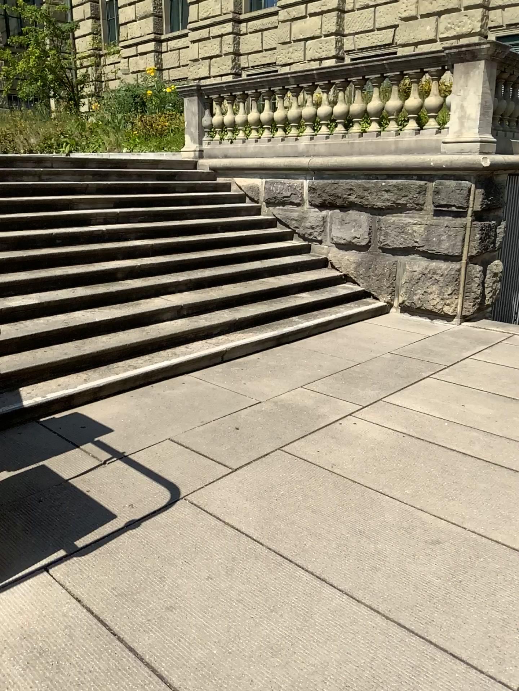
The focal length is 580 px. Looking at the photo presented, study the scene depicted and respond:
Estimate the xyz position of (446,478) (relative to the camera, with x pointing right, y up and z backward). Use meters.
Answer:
(1.02, -0.76, -3.12)

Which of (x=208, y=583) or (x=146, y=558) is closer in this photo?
(x=208, y=583)

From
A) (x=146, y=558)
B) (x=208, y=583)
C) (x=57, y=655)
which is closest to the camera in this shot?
(x=57, y=655)

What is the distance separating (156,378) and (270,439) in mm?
1465

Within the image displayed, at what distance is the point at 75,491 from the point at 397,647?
174 cm

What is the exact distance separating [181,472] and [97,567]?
2.77ft

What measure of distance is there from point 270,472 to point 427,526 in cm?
88

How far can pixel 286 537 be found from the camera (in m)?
2.59

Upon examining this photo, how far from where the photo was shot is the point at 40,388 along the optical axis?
421 centimetres

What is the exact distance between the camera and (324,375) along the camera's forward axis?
15.5 ft

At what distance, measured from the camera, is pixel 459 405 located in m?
4.09

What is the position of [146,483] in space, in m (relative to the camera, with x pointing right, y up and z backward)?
(-0.59, -0.77, -3.04)

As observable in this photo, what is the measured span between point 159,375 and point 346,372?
1.54m

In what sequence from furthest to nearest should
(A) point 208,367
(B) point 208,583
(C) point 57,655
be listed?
(A) point 208,367
(B) point 208,583
(C) point 57,655

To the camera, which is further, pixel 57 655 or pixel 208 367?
pixel 208 367

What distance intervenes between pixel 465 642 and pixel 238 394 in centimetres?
254

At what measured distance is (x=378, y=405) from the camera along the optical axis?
411 cm

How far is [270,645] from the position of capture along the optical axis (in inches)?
78.2

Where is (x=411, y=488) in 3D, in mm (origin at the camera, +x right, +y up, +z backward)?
(796, -788, -3002)

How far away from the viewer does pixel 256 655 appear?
1944 mm

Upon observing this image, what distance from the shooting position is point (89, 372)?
14.7ft

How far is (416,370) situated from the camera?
478 centimetres
